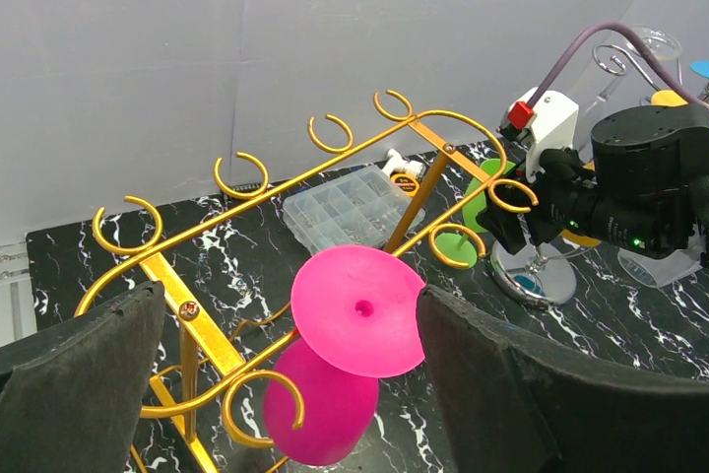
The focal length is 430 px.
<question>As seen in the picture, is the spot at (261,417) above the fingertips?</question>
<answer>no</answer>
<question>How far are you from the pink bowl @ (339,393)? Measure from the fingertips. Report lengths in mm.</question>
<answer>138 mm</answer>
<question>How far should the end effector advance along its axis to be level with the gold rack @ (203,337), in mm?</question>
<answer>10 mm</answer>
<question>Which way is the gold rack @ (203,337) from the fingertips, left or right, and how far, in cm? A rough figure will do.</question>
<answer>left 4 cm</answer>
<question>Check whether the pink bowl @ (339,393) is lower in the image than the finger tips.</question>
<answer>yes</answer>
